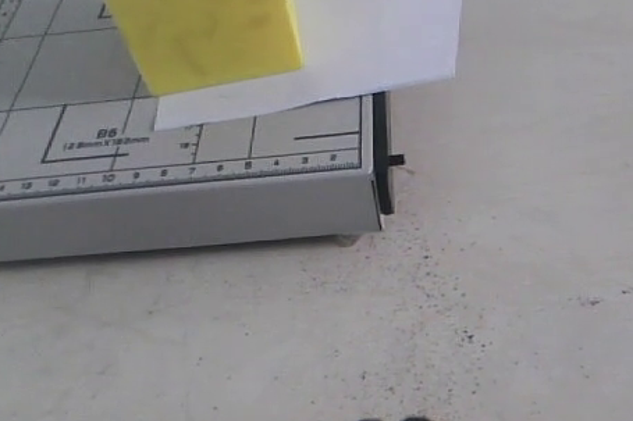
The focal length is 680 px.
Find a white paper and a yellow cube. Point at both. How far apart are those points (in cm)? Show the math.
White paper: pixel (373, 35), depth ~ 27.7 cm
Yellow cube: pixel (196, 35), depth ~ 24.9 cm
Difference in the image plane ~ 6.4 cm
Depth difference = 27.7 - 24.9 = 2.8 cm
Distance = sqrt(difference in the image plane**2 + depth difference**2) = sqrt(6.4**2 + 2.8**2) = 7.0 cm
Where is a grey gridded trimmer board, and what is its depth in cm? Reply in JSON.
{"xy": [67, 174], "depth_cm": 24.7}
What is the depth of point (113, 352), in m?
0.246
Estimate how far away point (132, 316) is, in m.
0.255
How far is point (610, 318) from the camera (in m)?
0.231
